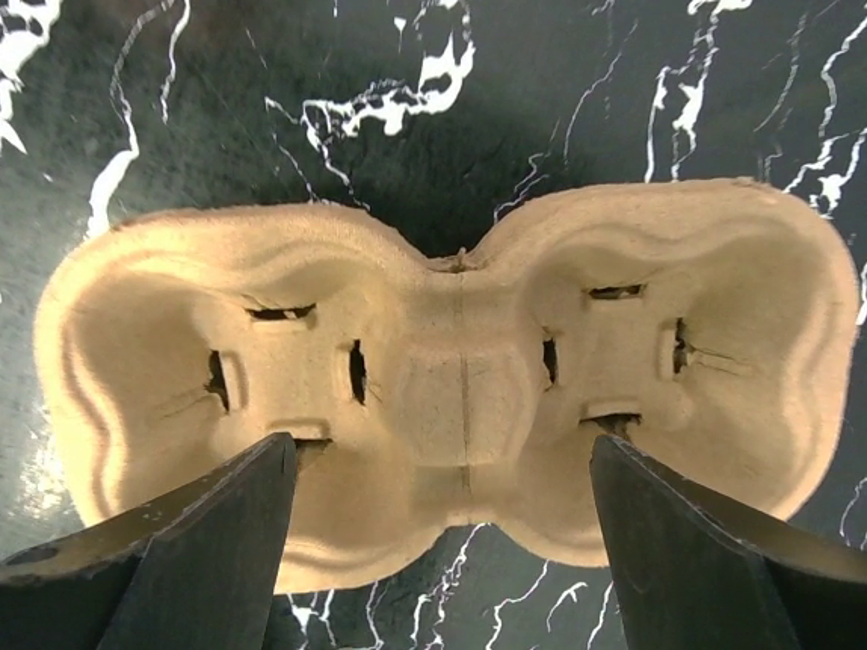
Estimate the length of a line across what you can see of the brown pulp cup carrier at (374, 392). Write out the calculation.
True size ≈ 21.2 cm
Opposite edges: (51, 412), (850, 365)
Apparent size = √((850 − 51)² + (412 − 365)²) = 800 px
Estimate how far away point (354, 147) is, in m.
0.21
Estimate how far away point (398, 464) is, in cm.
17.3
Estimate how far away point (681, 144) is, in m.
0.22
